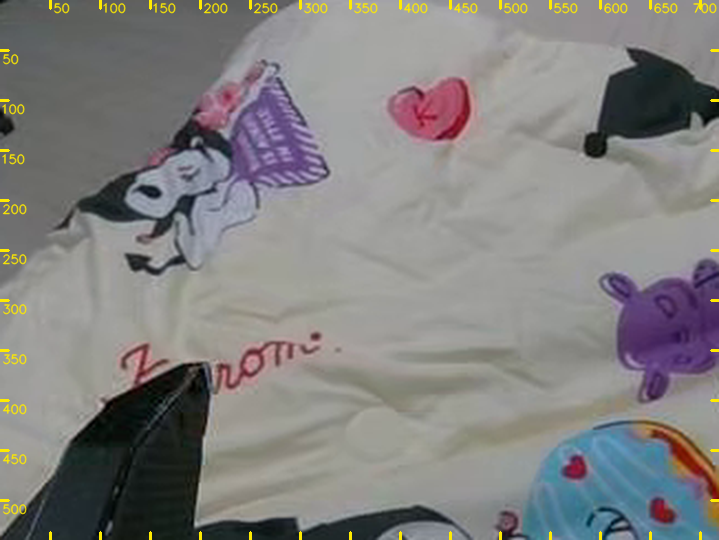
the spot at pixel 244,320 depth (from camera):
0.599 m
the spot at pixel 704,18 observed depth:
0.832 m
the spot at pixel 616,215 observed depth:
0.625 m
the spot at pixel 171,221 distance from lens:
0.687 m
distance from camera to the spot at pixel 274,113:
0.765 m
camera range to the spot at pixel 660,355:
0.535 m
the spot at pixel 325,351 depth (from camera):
0.568 m
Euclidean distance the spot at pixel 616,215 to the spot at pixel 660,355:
0.127 m
